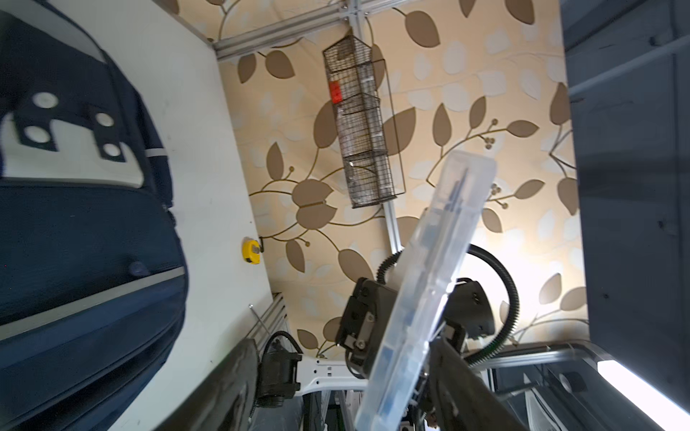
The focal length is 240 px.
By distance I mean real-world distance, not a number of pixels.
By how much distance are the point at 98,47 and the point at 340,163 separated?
535 millimetres

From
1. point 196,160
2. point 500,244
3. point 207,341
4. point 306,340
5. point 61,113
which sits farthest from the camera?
point 306,340

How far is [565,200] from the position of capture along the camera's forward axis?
0.680 m

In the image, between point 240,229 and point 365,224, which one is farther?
point 365,224

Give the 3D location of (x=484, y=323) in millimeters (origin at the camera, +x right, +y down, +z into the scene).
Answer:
(149, 108, 256)

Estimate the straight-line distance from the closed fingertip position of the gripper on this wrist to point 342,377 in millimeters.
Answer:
468

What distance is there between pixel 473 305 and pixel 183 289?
0.340 meters

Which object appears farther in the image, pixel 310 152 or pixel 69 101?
pixel 310 152

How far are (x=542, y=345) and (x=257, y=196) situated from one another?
0.991m

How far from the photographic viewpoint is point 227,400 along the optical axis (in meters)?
0.070

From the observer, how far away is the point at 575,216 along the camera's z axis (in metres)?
0.682

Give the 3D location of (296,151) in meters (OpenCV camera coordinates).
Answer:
(-0.151, -0.188, 0.753)

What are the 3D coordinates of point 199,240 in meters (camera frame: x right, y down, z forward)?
(-0.297, 0.049, 0.494)

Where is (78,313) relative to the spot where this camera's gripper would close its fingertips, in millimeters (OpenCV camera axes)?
(-220, 25, 104)

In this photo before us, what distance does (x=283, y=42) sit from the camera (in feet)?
2.339

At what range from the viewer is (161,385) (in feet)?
1.199

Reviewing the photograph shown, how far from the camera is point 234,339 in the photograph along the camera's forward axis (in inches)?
21.36

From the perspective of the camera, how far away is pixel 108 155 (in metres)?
0.264

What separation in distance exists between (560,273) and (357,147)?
0.689m

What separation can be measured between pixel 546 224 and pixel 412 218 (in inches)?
14.84

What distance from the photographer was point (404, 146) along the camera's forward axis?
2.306 ft

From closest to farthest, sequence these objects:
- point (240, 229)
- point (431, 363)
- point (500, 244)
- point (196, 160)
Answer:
point (431, 363), point (196, 160), point (240, 229), point (500, 244)

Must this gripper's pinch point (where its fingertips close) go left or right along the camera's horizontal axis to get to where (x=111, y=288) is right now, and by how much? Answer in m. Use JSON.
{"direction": "left", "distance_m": 0.215}

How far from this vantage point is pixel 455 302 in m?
0.277

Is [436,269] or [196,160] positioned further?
[196,160]

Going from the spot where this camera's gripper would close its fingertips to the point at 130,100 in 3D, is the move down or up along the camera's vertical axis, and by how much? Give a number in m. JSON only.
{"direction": "up", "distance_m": 0.196}

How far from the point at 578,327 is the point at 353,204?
769 mm
